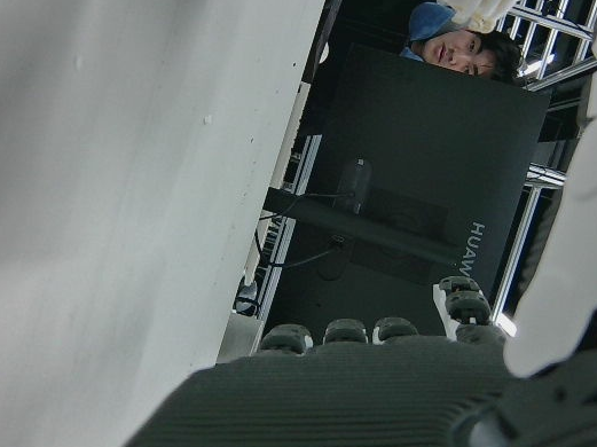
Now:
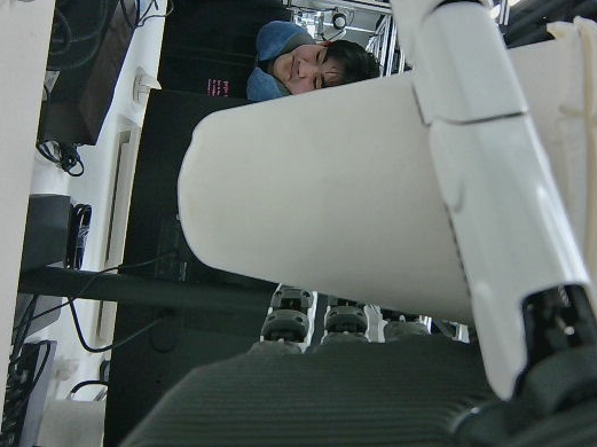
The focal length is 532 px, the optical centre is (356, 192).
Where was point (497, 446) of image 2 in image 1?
on the gripper
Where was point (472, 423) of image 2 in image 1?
on the gripper
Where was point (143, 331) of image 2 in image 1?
[313, 259]
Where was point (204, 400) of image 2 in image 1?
on the gripper
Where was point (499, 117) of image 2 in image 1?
moved
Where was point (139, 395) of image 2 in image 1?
[299, 315]
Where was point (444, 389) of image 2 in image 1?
on the gripper
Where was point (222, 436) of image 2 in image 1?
on the gripper
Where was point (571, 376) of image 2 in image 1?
on the gripper
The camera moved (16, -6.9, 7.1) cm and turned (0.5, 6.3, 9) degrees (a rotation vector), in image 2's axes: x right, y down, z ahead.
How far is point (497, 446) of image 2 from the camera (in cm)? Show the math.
Match in image 1: it moves with the camera, so can't triangulate
Depth ≈ 7.6 cm
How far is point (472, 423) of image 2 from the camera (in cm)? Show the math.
Match in image 1: it moves with the camera, so can't triangulate
Depth ≈ 7.9 cm
